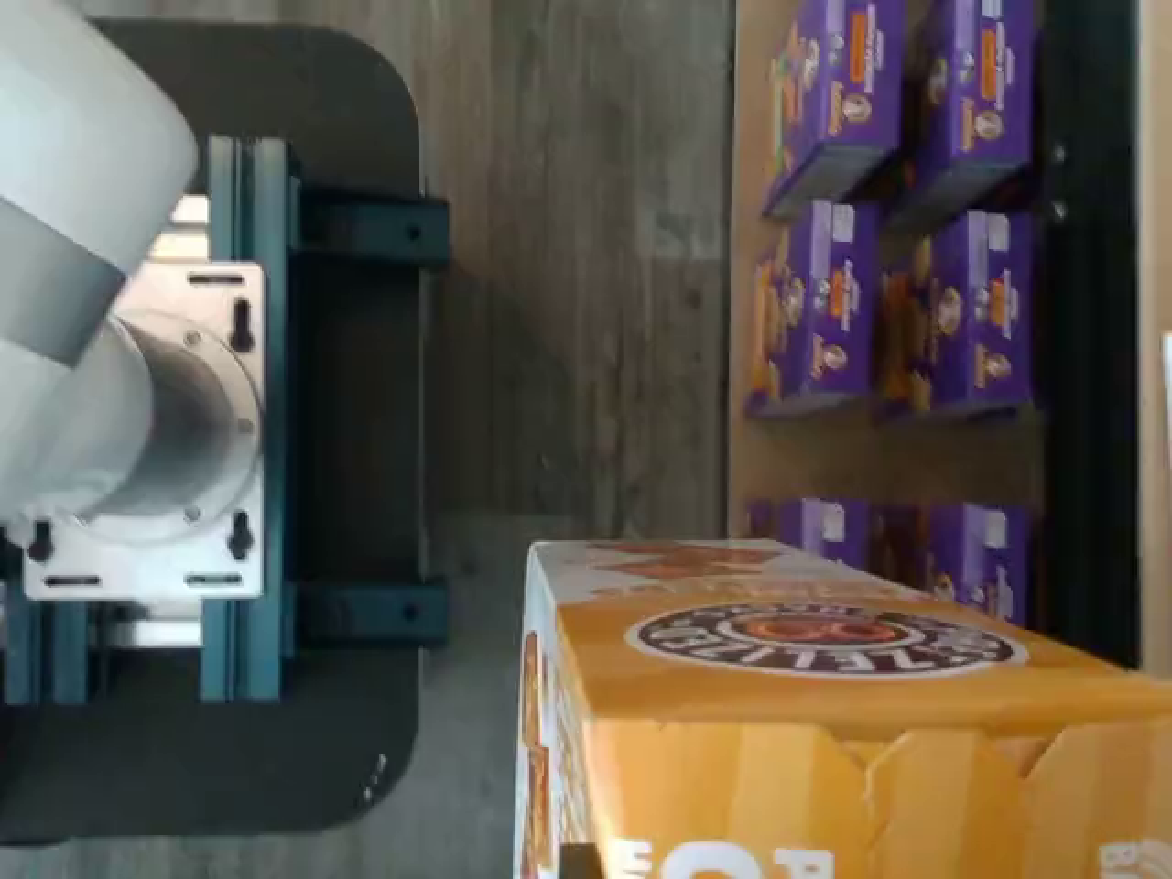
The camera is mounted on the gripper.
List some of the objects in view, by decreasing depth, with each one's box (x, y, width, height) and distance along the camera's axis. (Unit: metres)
- purple box: [890, 0, 145, 233], 0.808 m
- purple box: [930, 211, 103, 203], 0.801 m
- purple box: [764, 0, 141, 216], 0.800 m
- purple box: [747, 201, 130, 215], 0.791 m
- purple box: [927, 504, 102, 122], 0.785 m
- purple box: [776, 498, 94, 72], 0.783 m

